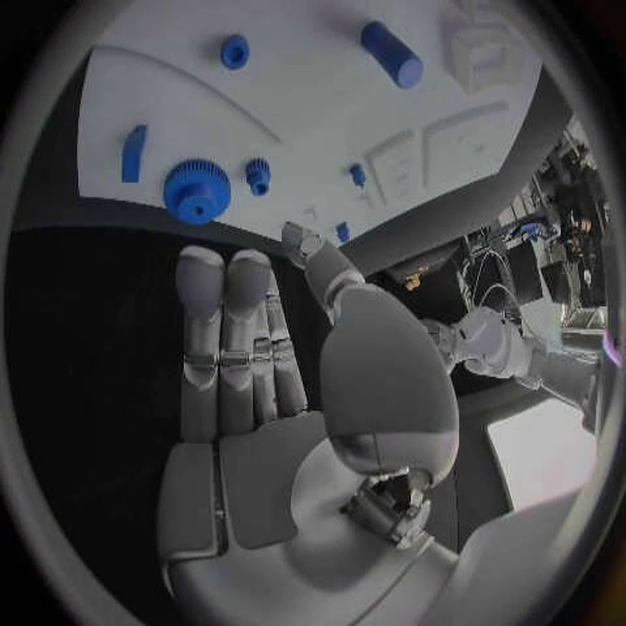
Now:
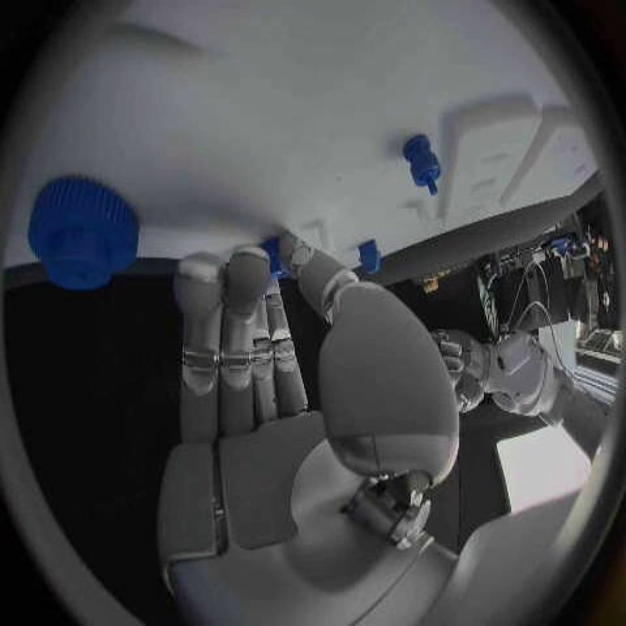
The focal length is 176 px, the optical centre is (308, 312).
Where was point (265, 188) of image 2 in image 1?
[289, 189]
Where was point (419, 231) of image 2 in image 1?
[375, 216]
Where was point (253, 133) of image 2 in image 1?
[290, 167]
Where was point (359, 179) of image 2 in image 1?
[331, 185]
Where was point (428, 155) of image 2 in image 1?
[361, 171]
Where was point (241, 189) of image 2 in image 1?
[279, 189]
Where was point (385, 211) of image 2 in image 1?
[348, 202]
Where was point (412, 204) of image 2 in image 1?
[363, 197]
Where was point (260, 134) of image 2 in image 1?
[292, 168]
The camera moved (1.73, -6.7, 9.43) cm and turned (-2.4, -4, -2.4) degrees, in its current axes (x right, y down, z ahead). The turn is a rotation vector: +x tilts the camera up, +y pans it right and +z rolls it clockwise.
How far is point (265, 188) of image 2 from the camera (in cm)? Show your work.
Match in image 1: (289, 189)
Lens distortion: too large to triangulate
Depth by eye ≈ 7.8 cm
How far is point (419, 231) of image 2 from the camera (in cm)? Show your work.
Match in image 1: (375, 216)
Lens distortion: too large to triangulate
Depth by eye ≈ 16.5 cm
